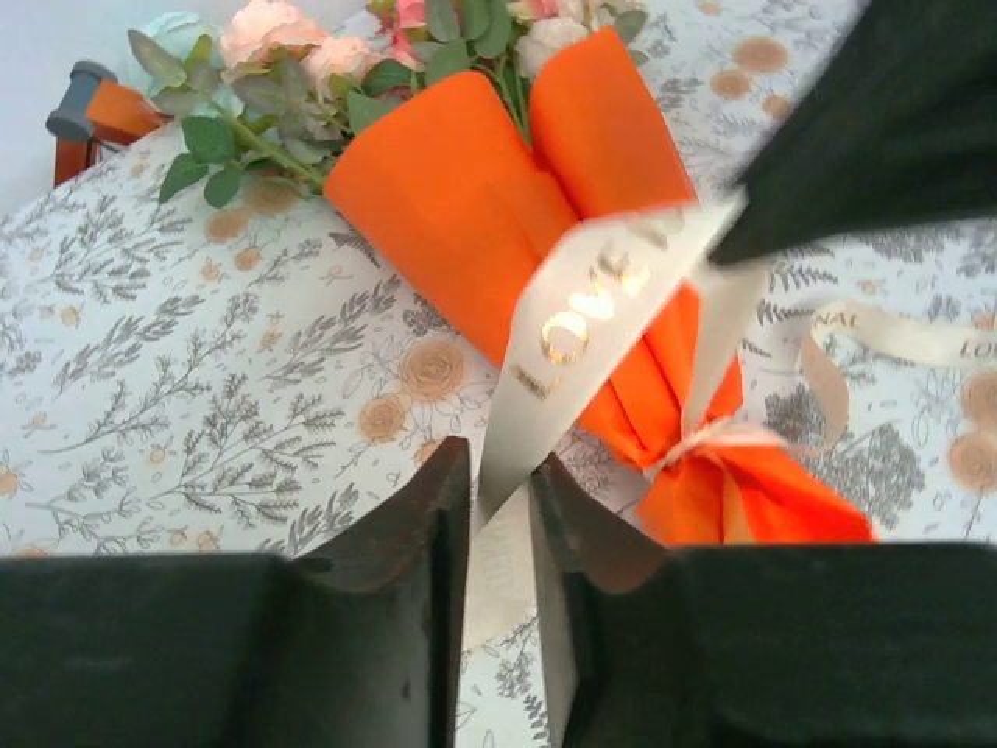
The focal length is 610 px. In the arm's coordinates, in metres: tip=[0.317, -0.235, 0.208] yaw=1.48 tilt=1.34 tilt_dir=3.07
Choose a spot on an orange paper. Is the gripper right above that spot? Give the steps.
Orange paper: pixel (465, 206)
Spot straight below the gripper: (497, 452)
Gap right in the picture: about -0.027 m
Gap up in the picture: about 0.172 m
Picture right, in the arm's axes = (cos(yaw), sin(yaw)) = (cos(1.48), sin(1.48)) = (0.091, 0.996)
Picture up, in the arm's axes = (-sin(yaw), cos(yaw)) = (-0.996, 0.091)
Move = gap right * picture right + gap up * picture up = -0.027 * (0.091, 0.996) + 0.172 * (-0.996, 0.091) = (-0.174, -0.011) m
New position = tip + move = (0.317, -0.235) + (-0.174, -0.011) = (0.143, -0.246) m
Length of the move = sqrt((-0.174)^2 + (-0.011)^2) = 0.174 m
Lined up (within 0.02 m)? 0.174 >= 0.02, so no
